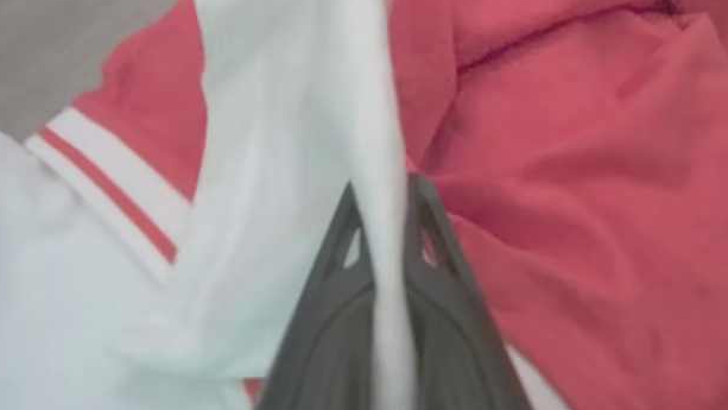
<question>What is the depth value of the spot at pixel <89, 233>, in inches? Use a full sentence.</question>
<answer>Looking through the camera, the spot at pixel <89, 233> is about 6.2 in away.</answer>
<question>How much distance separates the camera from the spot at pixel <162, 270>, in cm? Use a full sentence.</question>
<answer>The distance from the camera to the spot at pixel <162, 270> is 14.4 cm.</answer>
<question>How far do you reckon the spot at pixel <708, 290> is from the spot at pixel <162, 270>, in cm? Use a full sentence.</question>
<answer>The actual distance between the spot at pixel <708, 290> and the spot at pixel <162, 270> is close to 11.7 cm.</answer>
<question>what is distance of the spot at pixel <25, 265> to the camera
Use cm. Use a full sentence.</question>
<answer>In this image, the depth of the spot at pixel <25, 265> is roughly 15.2 cm.</answer>
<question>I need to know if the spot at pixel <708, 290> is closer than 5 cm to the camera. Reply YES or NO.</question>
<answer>NO.</answer>
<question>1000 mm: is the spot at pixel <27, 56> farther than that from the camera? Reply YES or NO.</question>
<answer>NO.</answer>
